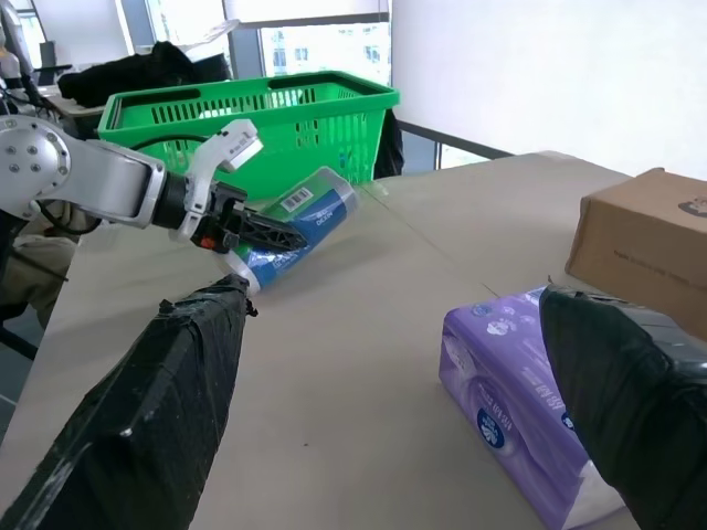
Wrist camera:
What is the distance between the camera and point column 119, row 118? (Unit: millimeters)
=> 628
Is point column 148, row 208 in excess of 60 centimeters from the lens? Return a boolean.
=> false
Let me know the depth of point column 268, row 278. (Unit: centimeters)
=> 40.1
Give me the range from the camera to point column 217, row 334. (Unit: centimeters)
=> 7.9
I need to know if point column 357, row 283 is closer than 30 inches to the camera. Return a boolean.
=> true
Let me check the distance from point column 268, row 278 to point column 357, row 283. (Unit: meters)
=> 0.083
